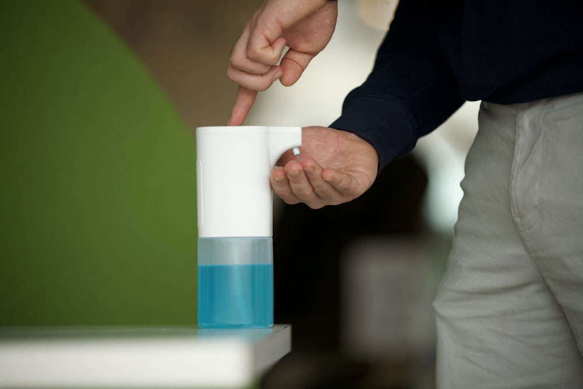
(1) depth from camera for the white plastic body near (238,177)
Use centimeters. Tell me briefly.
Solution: The white plastic body near (238,177) sits 96.2cm from the camera.
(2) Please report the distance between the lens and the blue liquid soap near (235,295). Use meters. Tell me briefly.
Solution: The blue liquid soap near (235,295) sits 0.955m from the camera.
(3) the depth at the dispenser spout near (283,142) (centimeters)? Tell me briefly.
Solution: In this image, the depth of the dispenser spout near (283,142) is roughly 99.0cm.
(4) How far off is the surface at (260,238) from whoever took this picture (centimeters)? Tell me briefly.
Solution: Measured from the camera, the surface at (260,238) is 97.2cm away.
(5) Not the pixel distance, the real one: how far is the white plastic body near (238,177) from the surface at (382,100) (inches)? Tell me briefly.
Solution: The distance of the white plastic body near (238,177) from the surface at (382,100) is about 9.8in.
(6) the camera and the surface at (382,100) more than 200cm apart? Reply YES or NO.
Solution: NO
